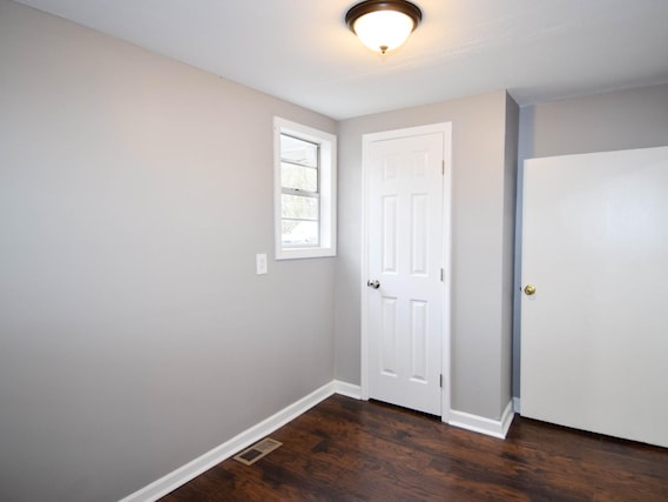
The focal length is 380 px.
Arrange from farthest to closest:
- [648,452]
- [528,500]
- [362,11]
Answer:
[648,452], [528,500], [362,11]

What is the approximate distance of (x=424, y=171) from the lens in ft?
9.49

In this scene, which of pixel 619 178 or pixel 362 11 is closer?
pixel 362 11

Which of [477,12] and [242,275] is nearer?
[477,12]

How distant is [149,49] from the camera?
2.03 meters

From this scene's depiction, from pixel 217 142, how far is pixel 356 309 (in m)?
1.75

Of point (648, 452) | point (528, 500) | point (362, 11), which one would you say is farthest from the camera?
point (648, 452)

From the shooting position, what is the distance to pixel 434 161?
9.32 ft

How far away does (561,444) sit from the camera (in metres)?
2.49

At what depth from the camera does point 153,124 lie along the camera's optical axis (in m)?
2.06

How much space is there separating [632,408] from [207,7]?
134 inches

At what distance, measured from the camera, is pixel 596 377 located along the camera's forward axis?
2.59 meters

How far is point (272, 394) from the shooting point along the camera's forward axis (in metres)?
2.80

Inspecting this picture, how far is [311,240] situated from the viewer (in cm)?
331

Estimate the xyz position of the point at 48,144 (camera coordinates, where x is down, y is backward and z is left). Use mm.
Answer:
(-461, -1698, 1228)

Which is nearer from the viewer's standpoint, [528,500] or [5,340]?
[5,340]

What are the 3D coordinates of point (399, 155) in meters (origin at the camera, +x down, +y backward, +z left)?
(-0.75, -3.00, -0.52)

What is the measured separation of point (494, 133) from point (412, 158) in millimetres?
616

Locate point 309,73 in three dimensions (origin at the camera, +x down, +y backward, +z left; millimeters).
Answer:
(-1074, -2322, 147)

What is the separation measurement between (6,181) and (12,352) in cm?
69

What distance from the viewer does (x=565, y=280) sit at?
268 centimetres

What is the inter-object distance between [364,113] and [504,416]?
2.54 meters

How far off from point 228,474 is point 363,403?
1258mm
